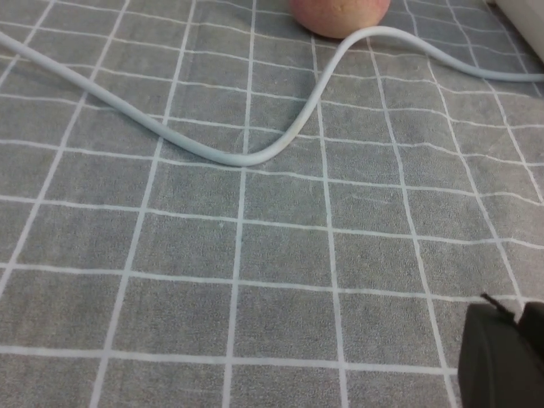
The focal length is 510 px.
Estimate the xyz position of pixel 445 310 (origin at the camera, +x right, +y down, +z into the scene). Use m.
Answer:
(0.085, 0.052, 0.244)

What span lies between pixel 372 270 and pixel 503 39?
34.2cm

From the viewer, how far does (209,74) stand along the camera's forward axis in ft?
1.125

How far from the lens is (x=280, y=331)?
217 millimetres

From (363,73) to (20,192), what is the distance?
256 mm

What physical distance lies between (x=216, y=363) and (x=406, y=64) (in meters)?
0.310

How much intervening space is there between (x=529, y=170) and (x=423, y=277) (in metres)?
0.150

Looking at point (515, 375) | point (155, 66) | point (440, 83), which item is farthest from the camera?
point (440, 83)

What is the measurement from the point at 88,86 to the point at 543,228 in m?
0.283

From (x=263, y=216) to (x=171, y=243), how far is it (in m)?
0.049

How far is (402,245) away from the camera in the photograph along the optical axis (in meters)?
0.269

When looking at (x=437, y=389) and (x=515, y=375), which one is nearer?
(x=515, y=375)

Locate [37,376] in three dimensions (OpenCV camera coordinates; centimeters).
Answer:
(-8.1, 6.0, 18.4)

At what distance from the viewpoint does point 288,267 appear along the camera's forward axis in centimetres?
24.2

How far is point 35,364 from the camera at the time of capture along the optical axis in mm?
187

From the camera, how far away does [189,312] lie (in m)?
0.214

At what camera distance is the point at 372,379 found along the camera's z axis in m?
0.209

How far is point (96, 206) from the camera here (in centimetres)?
24.3

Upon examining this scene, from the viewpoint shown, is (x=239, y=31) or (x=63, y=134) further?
(x=239, y=31)

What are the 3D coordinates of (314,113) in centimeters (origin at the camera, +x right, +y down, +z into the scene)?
(2.9, -6.1, 34.0)

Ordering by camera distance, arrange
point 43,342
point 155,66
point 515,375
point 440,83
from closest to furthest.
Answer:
point 515,375 < point 43,342 < point 155,66 < point 440,83

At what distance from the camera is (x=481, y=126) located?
14.80 inches
